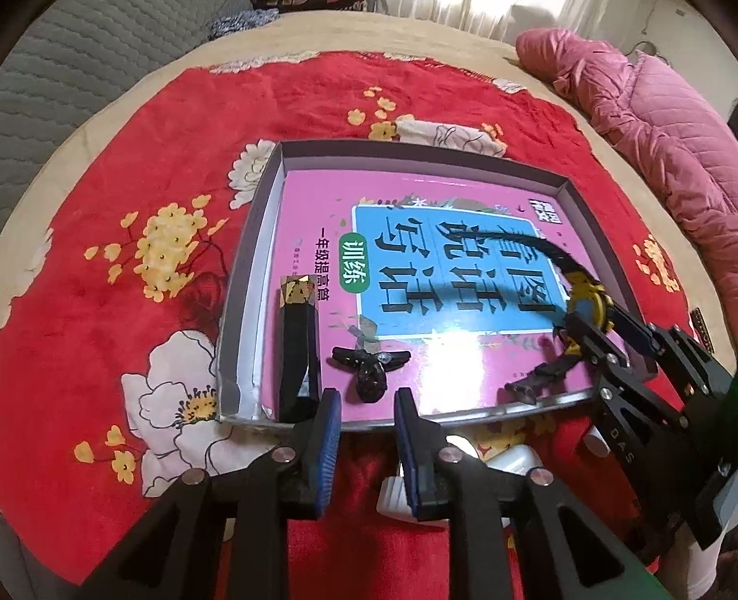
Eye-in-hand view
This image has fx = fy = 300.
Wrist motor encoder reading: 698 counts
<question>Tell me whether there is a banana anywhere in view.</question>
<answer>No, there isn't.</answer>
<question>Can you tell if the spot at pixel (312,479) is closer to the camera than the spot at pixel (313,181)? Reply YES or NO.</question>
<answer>YES</answer>
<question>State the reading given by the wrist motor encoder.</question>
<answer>The wrist motor encoder reads 698 counts.</answer>
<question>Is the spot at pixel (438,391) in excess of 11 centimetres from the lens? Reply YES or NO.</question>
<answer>YES</answer>
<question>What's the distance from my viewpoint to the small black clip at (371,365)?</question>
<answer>15.4 centimetres</answer>
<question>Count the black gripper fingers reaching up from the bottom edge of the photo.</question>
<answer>There are two black gripper fingers.</answer>
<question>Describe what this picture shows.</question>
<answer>A grey-rimmed tray holding a pink book with Chinese writing and a few small dark objects sits on a red floral cloth, with a black gripper in front and another black robot arm holding a yellow-and-black item on the right.</answer>
